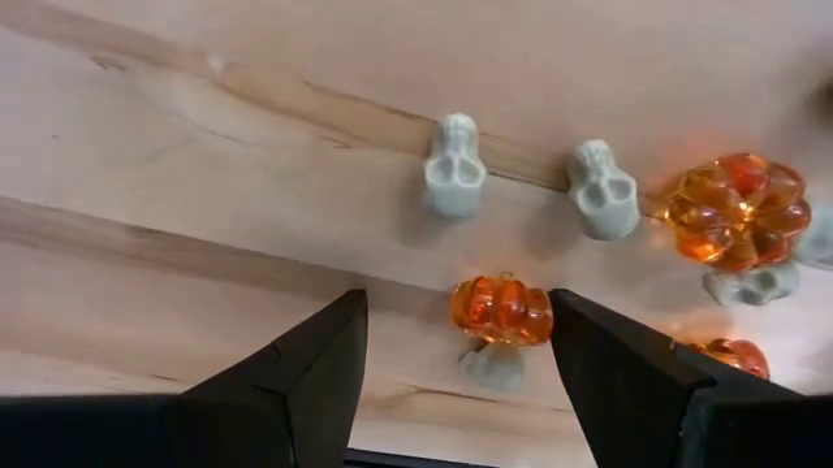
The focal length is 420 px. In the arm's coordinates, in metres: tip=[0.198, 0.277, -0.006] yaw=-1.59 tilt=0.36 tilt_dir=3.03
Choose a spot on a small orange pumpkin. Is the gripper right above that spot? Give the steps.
Small orange pumpkin: at (501, 310)
Spot straight below the gripper: (465, 304)
Offset right in the image ≈ 0.008 m
Offset up in the image ≈ 0.010 m
Image right, in the arm's axes = (cos(yaw), sin(yaw)) = (cos(-1.59), sin(-1.59)) = (-0.019, -1.000)
Image up, in the arm's axes = (-sin(yaw), cos(yaw)) = (1.000, -0.019)
Move = offset right × image right + offset up × image up = 0.008 × (-0.019, -1.000) + 0.010 × (1.000, -0.019) = (0.010, -0.008) m
Target = tip + move = (0.198, 0.277) + (0.010, -0.008) = (0.208, 0.269) m
Length of the move = √(0.010² + (-0.008)²) = 0.013 m
Lined up (within 0.02 m)? 0.013 < 0.02, so yes
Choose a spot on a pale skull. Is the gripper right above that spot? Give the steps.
Pale skull: at (492, 367)
Spot straight below the gripper: (465, 304)
Offset right in the image ≈ 0.009 m
Offset up in the image ≈ -0.019 m
Image right, in the arm's axes = (cos(yaw), sin(yaw)) = (cos(-1.59), sin(-1.59)) = (-0.019, -1.000)
Image up, in the arm's axes = (-sin(yaw), cos(yaw)) = (1.000, -0.019)
Move = offset right × image right + offset up × image up = 0.009 × (-0.019, -1.000) + (-0.019) × (1.000, -0.019) = (-0.019, -0.009) m
Target = tip + move = (0.198, 0.277) + (-0.019, -0.009) = (0.179, 0.268) m
Length of the move = √((-0.019)² + (-0.009)²) = 0.021 m
Lined up (within 0.02 m)? 0.021 ≥ 0.02, so no
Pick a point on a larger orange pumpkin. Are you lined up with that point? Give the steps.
Larger orange pumpkin: at (737, 207)
Spot straight below the gripper: (465, 304)
Offset right in the image ≈ 0.047 m
Offset up in the image ≈ 0.040 m
Image right, in the arm's axes = (cos(yaw), sin(yaw)) = (cos(-1.59), sin(-1.59)) = (-0.019, -1.000)
Image up, in the arm's axes = (-sin(yaw), cos(yaw)) = (1.000, -0.019)
Move = offset right × image right + offset up × image up = 0.047 × (-0.019, -1.000) + 0.040 × (1.000, -0.019) = (0.039, -0.048) m
Target = tip + move = (0.198, 0.277) + (0.039, -0.048) = (0.237, 0.229) m
Length of the move = √(0.039² + (-0.048)²) = 0.062 m
Lined up (within 0.02 m)? 0.062 ≥ 0.02, so no
